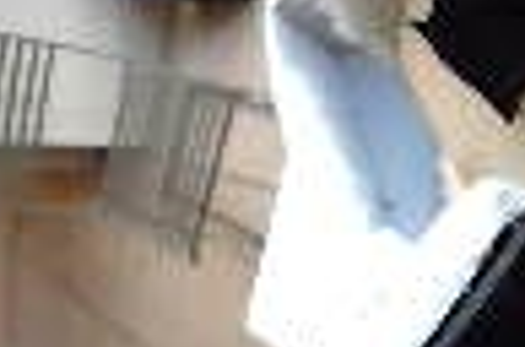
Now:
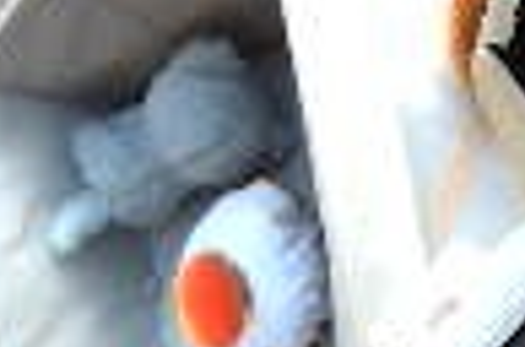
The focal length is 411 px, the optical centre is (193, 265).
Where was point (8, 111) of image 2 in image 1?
[292, 40]
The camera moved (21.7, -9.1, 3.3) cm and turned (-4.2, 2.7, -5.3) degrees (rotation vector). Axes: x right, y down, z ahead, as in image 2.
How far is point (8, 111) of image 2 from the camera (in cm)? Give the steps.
Match in image 1: (292, 40)
Lens distortion: too large to triangulate
Estimated depth ≈ 26.6 cm
